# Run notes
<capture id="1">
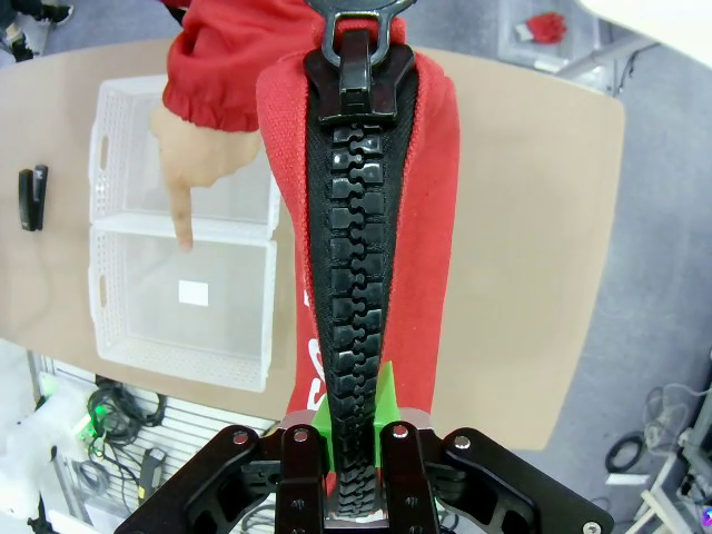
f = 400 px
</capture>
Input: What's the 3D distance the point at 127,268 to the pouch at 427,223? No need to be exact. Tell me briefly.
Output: approx 60cm
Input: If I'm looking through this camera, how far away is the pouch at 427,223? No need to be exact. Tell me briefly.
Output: Around 14cm.
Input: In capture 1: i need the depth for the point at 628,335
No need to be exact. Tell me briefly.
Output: Around 147cm.
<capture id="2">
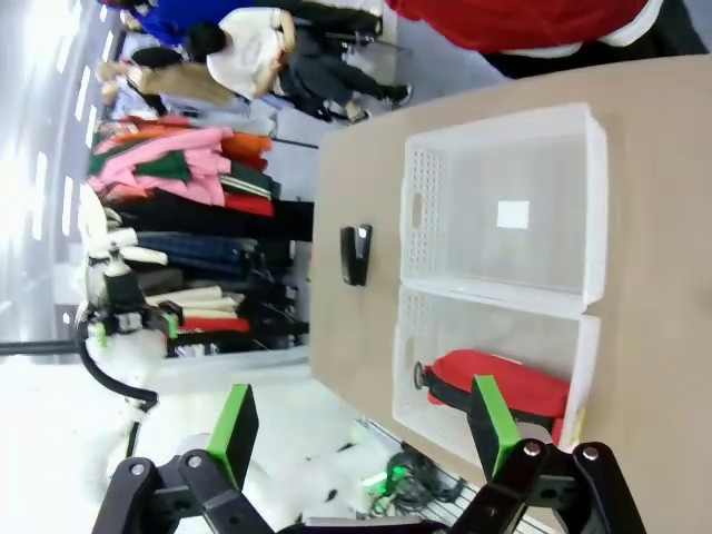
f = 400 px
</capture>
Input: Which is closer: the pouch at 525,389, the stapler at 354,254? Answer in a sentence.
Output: The pouch sits closer.
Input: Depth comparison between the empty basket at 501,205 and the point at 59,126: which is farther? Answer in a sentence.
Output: The farther one is the point at 59,126.
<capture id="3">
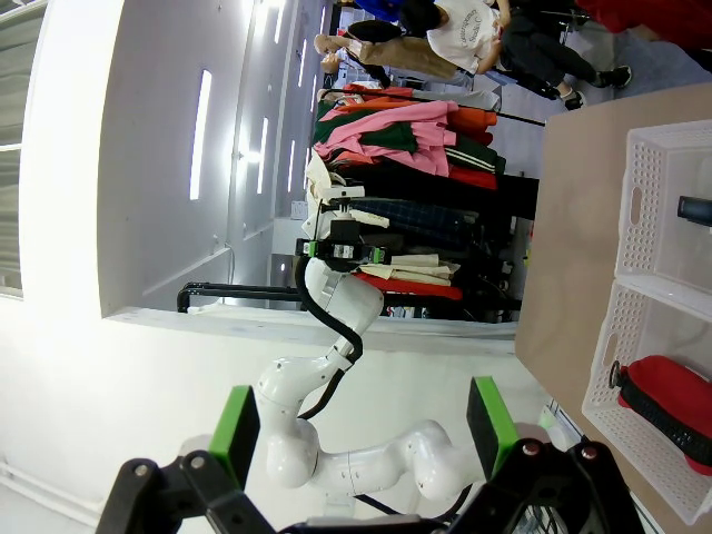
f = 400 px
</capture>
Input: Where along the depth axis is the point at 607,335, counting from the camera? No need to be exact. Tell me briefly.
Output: 50cm or so.
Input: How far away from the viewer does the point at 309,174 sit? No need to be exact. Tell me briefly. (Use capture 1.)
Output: 9cm.
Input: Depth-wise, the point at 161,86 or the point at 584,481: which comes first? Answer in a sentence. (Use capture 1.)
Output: Pretty sure it's the point at 161,86.
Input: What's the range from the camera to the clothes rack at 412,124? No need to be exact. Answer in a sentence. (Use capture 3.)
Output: I'd say 170cm.
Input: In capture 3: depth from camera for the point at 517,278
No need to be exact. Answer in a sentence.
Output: I'd say 300cm.
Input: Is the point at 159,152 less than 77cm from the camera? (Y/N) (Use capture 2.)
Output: N
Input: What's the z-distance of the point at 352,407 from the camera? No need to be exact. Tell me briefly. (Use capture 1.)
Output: Approximately 11cm.
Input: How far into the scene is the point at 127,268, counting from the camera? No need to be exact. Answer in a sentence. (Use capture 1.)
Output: The point at 127,268 sits about 59cm away.
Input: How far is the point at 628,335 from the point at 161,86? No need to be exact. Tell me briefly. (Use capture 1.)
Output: Best guess: 184cm.
